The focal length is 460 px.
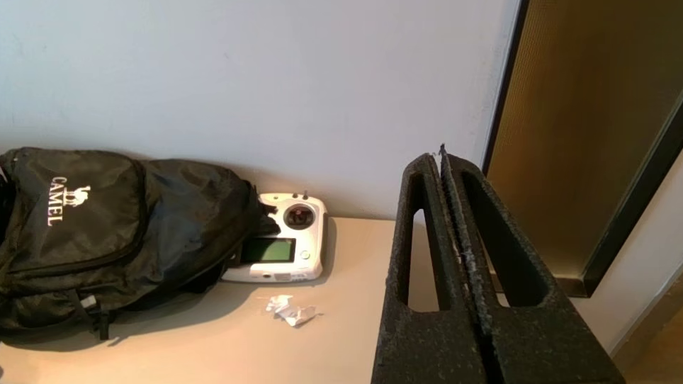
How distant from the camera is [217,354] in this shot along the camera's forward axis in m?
0.714

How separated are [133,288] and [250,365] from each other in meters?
0.213

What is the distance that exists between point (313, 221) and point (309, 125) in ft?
0.577

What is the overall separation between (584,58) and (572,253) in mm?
534

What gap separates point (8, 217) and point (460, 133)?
2.503 feet

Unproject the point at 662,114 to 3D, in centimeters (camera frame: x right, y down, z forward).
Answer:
(50.8, -12.3, 67.9)

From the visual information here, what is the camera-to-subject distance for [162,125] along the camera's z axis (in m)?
0.797

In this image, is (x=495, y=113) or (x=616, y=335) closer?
(x=495, y=113)

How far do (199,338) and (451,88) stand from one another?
54.5 cm

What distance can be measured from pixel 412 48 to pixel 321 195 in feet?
1.170

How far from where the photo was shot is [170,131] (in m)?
0.807

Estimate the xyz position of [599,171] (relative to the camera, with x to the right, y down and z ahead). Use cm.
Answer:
(46.6, -3.6, 79.0)

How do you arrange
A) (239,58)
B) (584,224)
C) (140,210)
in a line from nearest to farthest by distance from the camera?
(239,58), (140,210), (584,224)

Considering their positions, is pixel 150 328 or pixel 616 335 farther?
pixel 616 335

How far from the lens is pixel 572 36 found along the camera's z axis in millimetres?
596

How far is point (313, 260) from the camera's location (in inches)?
30.53

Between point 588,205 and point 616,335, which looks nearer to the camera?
point 588,205

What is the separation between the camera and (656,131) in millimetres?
705

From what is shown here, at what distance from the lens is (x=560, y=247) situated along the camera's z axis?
38.69 inches

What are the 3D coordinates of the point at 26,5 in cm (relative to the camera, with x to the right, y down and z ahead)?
(-43.1, -25.7, 66.0)

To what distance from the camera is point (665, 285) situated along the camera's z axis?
1.002 meters

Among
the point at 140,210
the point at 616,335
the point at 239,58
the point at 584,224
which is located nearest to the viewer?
the point at 239,58

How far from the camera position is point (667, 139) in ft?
2.290
